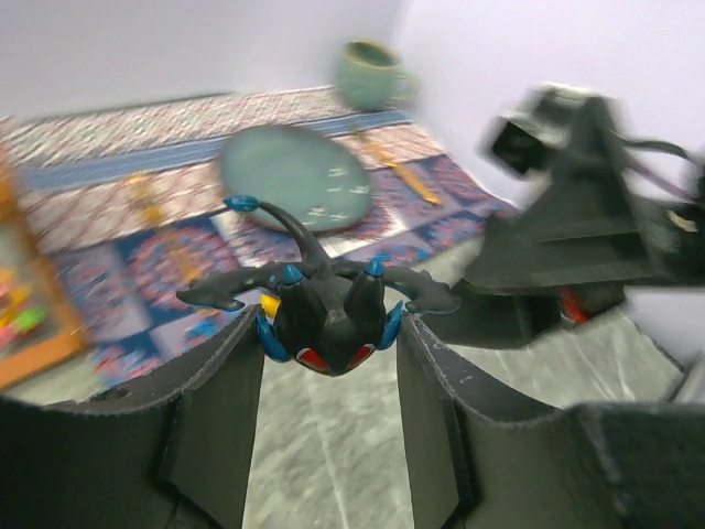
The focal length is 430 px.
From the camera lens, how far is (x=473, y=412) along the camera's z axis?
64 millimetres

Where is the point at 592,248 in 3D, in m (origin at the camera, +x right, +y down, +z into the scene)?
(0.107, -0.008, 0.191)

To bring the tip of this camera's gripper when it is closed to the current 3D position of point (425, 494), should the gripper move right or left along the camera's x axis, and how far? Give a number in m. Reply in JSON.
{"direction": "right", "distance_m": 0.022}

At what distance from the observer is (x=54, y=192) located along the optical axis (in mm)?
475

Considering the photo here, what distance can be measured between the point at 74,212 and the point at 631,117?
686 millimetres

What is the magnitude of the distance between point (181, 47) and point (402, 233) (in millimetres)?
401

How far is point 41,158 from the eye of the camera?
0.500 meters

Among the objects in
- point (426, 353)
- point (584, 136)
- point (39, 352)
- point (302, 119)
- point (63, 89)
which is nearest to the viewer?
point (426, 353)

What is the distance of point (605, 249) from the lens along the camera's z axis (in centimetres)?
19.0

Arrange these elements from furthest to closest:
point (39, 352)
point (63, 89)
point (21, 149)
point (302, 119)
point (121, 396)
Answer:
point (302, 119), point (63, 89), point (21, 149), point (39, 352), point (121, 396)

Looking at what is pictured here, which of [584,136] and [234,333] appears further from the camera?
[584,136]

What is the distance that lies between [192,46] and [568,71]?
52.7 cm

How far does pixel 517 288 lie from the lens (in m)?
0.181

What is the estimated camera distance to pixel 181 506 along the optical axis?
0.074 metres

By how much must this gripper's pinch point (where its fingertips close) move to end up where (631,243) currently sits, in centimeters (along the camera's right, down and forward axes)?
(13.0, -2.8, 4.0)

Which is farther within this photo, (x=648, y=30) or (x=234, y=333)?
(x=648, y=30)

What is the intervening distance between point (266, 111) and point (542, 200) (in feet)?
1.867

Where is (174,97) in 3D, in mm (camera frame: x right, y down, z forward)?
(-266, -256, 646)

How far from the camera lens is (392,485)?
14.97 inches

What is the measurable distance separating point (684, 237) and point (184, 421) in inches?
10.66

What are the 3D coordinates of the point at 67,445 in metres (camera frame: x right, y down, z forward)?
(-0.031, 0.019, 0.047)

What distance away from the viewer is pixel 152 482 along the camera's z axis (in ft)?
0.204

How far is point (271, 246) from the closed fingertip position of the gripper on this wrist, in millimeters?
374

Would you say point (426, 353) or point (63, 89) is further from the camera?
point (63, 89)

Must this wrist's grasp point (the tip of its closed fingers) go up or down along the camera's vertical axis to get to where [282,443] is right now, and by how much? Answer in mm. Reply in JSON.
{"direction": "down", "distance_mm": 137}

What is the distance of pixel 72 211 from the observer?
18.34 inches
